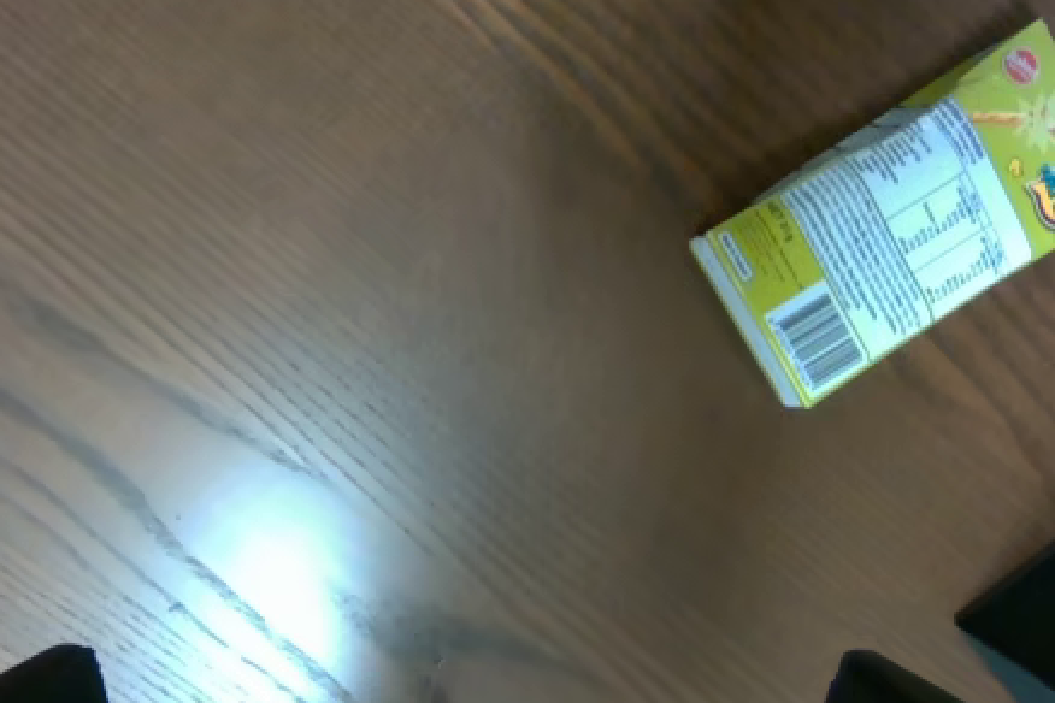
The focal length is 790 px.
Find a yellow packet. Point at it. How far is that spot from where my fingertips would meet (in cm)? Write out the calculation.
Where the fingertips would meet: at (449, 690), depth ≈ 9.5 cm
Yellow packet: at (974, 179), depth ≈ 28.7 cm
Ahead = object depth - fingertip depth = 28.7 - 9.5 = 19.2 cm
Right of the fingertips ≈ 19.3 cm
Down from the fingertips ≈ -12.1 cm
Distance = sqrt(ahead^2 + right^2 + down^2) = sqrt(19.2^2 + 19.3^2 + (-12.1)^2) = 29.8 cm
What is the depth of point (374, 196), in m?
0.319
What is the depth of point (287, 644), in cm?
34.3
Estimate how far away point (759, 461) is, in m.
0.333
